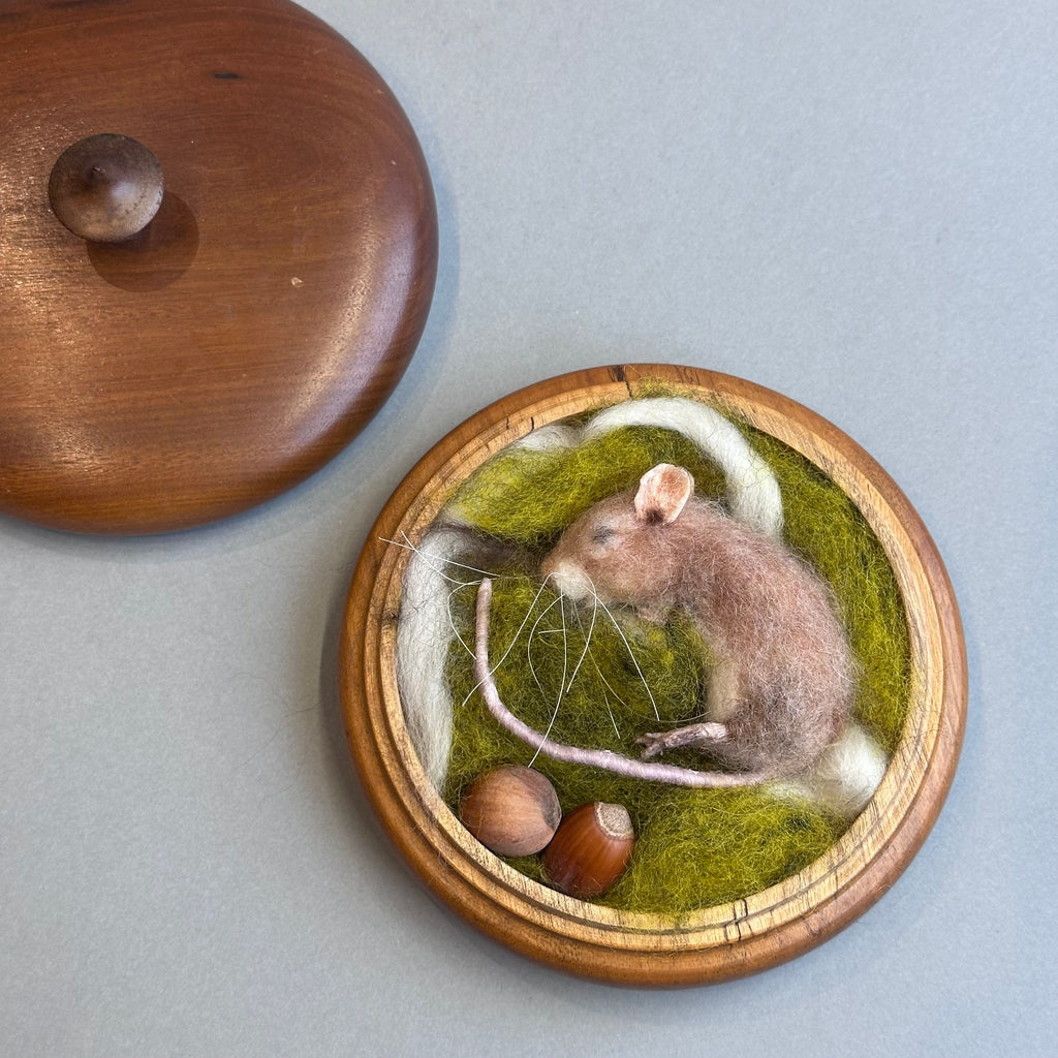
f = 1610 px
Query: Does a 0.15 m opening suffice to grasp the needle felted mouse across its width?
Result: Yes
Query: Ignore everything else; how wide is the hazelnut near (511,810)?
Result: 0.019 m
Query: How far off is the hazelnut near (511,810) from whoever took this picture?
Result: 0.299 m
